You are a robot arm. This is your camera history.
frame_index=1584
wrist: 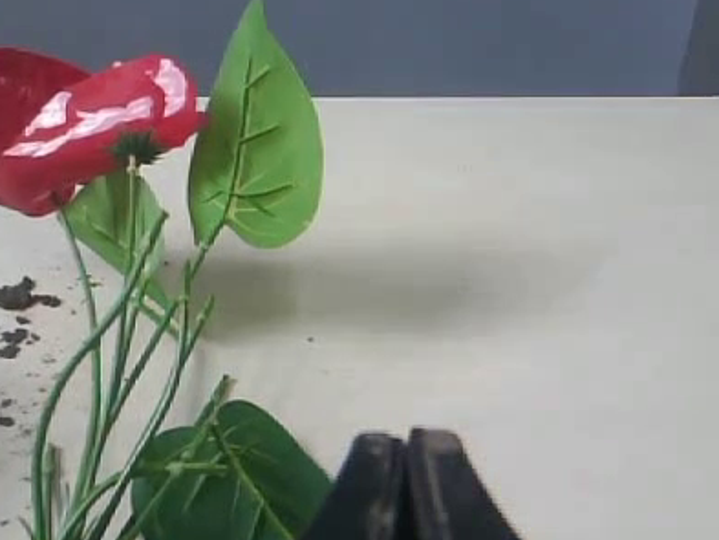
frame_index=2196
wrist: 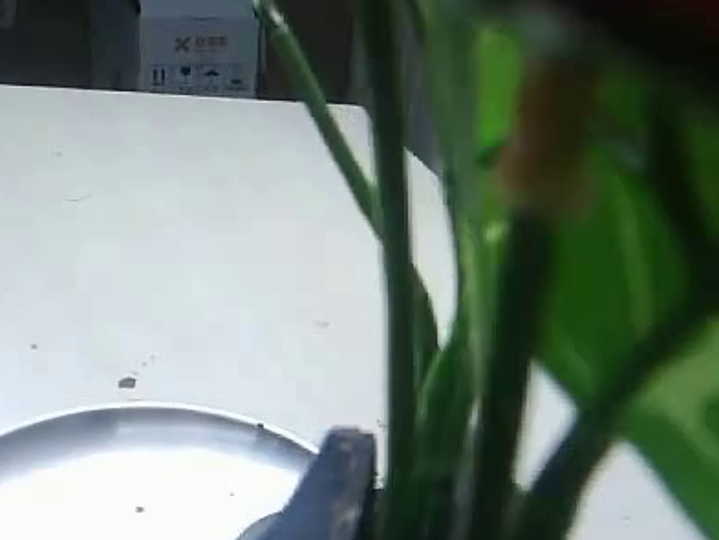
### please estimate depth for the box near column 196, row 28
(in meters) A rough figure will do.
1.83 metres

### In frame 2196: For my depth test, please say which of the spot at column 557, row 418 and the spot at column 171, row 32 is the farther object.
The spot at column 171, row 32

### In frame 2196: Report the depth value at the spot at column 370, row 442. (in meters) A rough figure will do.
0.11 metres

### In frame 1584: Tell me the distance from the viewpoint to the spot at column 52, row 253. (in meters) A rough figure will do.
0.50 metres

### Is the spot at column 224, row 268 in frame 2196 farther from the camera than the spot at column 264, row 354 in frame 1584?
Yes

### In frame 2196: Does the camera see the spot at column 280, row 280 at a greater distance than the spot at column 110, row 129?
No

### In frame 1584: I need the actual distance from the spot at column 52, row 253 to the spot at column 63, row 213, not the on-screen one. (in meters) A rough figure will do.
0.07 metres

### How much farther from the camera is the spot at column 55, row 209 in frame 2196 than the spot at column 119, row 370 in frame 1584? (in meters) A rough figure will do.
0.29 metres

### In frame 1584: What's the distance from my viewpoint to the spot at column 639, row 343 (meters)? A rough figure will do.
0.44 metres

